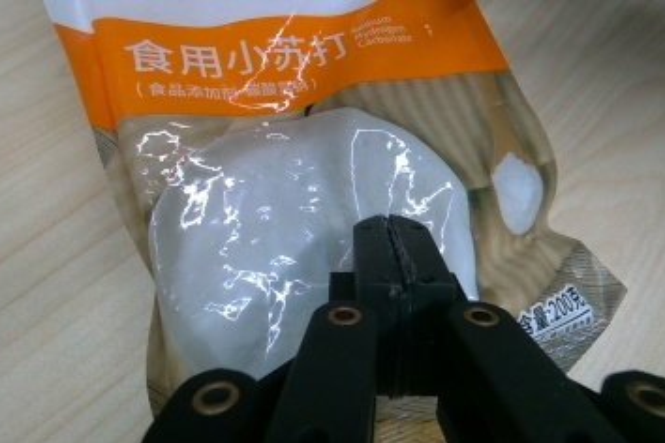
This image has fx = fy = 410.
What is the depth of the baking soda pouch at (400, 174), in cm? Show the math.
Actual size ≈ 13.6 cm
Endpoints: (118, 204), (553, 159)
Apparent size = √((553 − 118)² + (204 − 159)²) = 437 px
Depth = focal length × actual size / apparent size = 410 × 13.6 / 437 = 12.8 cm
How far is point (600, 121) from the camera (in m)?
0.166
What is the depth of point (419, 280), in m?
0.075
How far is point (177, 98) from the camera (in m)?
0.121
